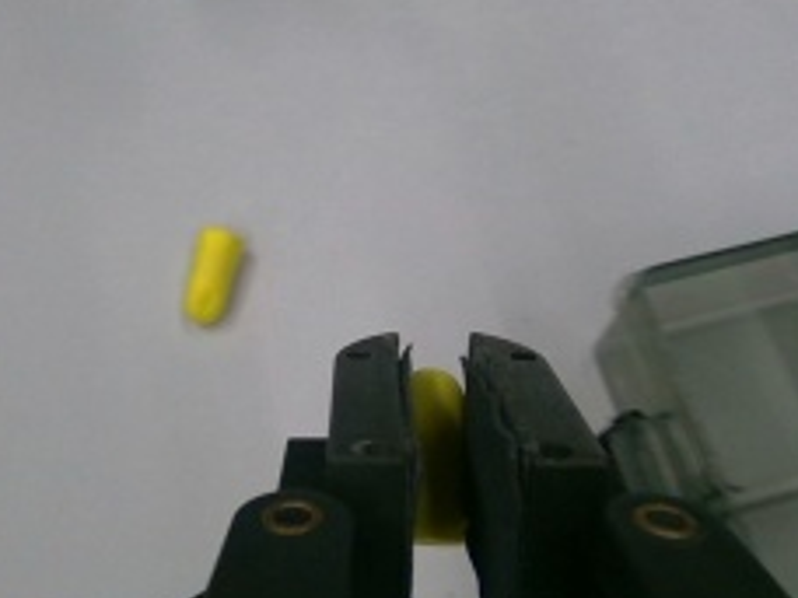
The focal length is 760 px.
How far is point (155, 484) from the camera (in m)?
0.190
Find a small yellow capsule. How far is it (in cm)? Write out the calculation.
Position in the image: (218, 243)
Opposite edges: (201, 322), (225, 227)
Size in the image = sqrt((225 - 201)^2 + (322 - 227)^2) = 98 px
Actual size ≈ 2.6 cm
Depth = focal length * actual size / size in the image = 760 * 2.6 / 98 = 20.2 cm
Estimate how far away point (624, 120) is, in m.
0.227
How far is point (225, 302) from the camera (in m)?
0.204
